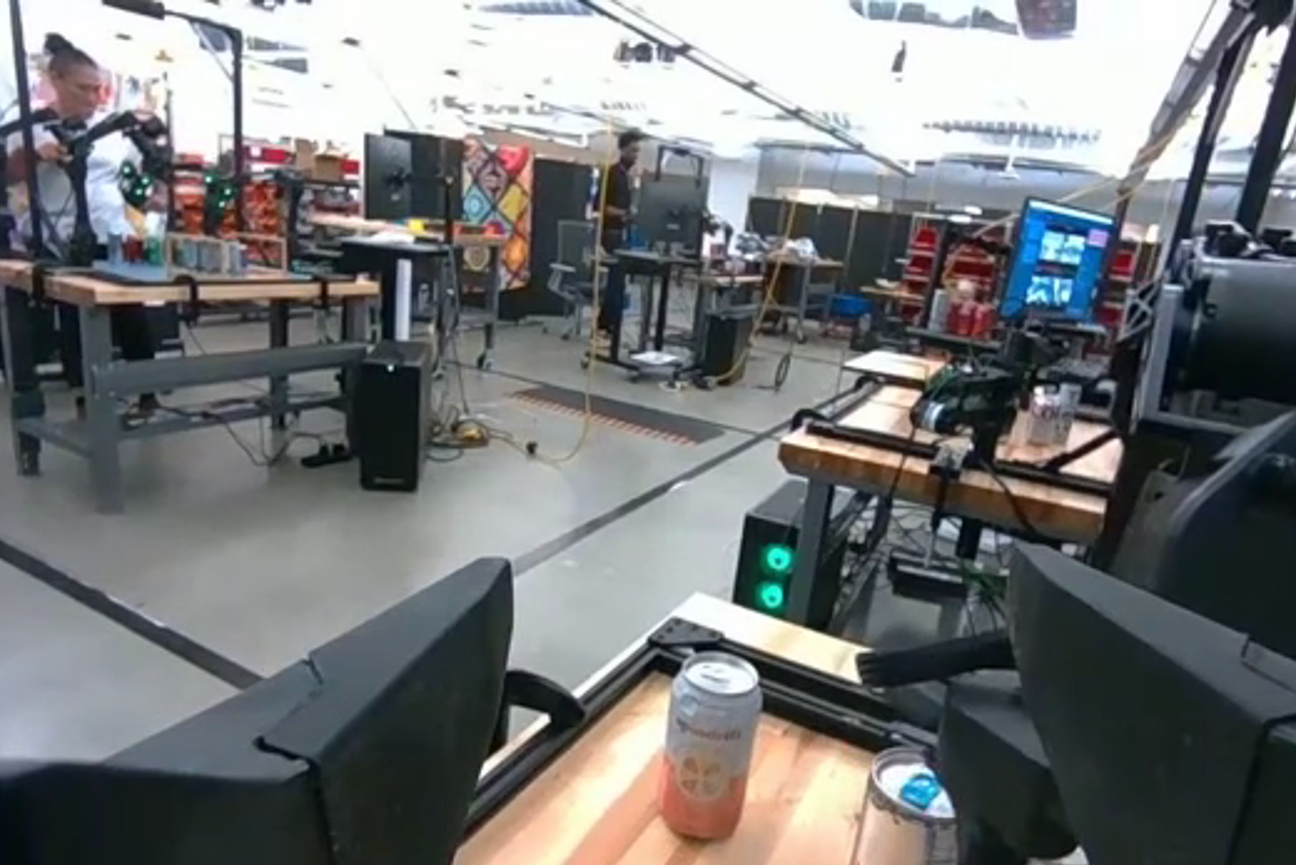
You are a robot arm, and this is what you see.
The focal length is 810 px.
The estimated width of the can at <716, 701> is 6 centimeters.
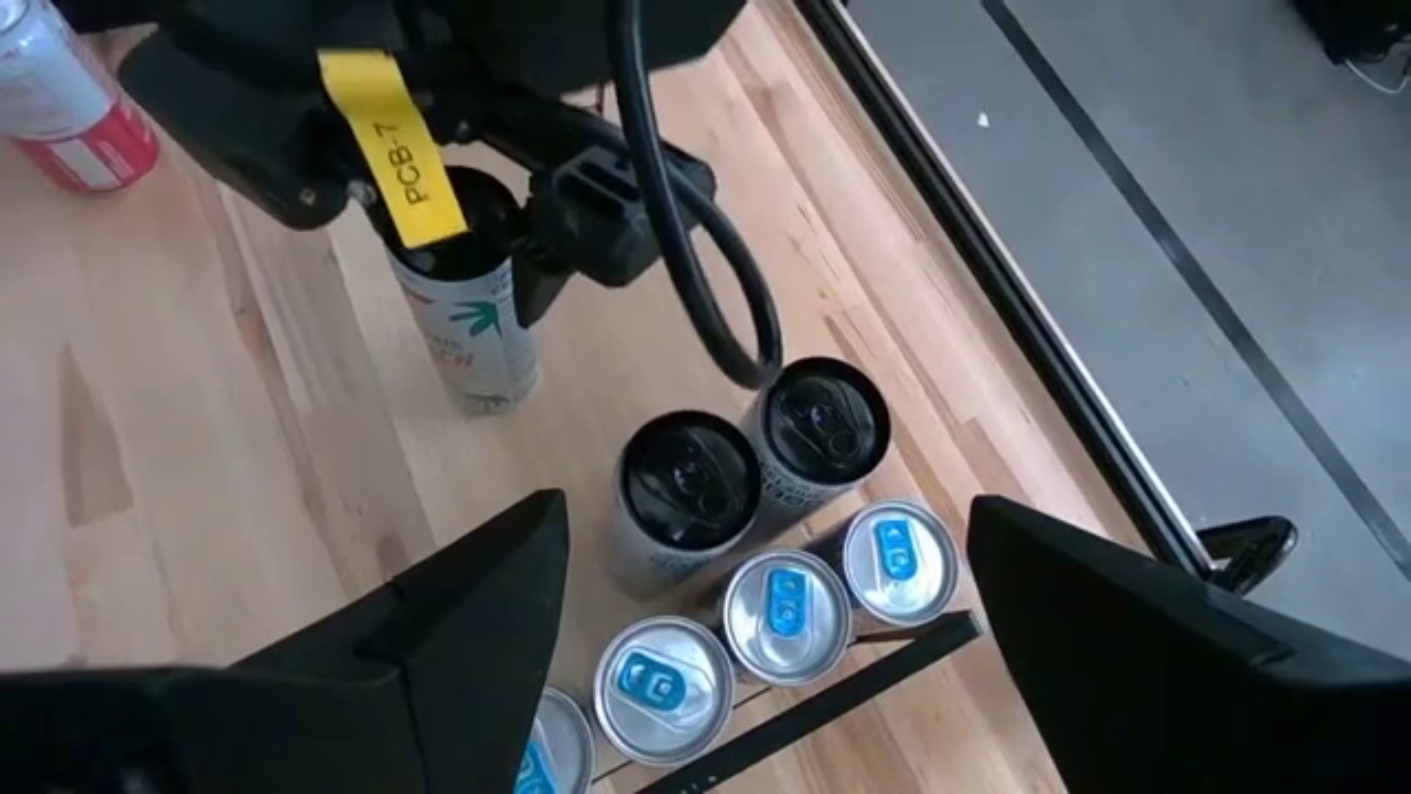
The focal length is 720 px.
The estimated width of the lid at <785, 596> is 5 centimeters.
